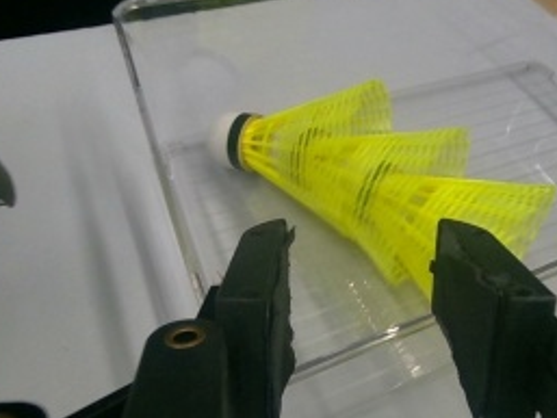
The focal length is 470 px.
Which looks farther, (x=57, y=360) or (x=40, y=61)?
(x=40, y=61)

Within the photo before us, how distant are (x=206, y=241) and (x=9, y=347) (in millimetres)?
84

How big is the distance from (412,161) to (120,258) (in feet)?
0.422

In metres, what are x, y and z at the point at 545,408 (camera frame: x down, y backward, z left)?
(0.032, -0.070, -0.042)

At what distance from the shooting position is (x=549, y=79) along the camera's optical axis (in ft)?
0.969

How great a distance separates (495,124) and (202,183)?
170 millimetres

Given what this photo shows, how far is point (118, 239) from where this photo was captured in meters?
0.212

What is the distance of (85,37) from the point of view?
0.297m

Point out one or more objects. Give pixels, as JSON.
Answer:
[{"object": "clear plastic tray", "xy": [189, 245]}]

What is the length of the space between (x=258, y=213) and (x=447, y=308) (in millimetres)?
138

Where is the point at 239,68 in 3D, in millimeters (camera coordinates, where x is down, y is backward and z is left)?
(-83, -284, 22)

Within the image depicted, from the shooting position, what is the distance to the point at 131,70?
16.3 cm

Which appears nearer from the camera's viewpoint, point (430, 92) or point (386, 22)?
point (430, 92)

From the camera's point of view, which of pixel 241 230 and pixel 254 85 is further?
pixel 254 85

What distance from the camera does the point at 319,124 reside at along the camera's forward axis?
192 mm

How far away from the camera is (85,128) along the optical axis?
0.829ft

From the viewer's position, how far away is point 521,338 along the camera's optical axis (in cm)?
6.9

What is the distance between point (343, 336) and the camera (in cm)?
18.4
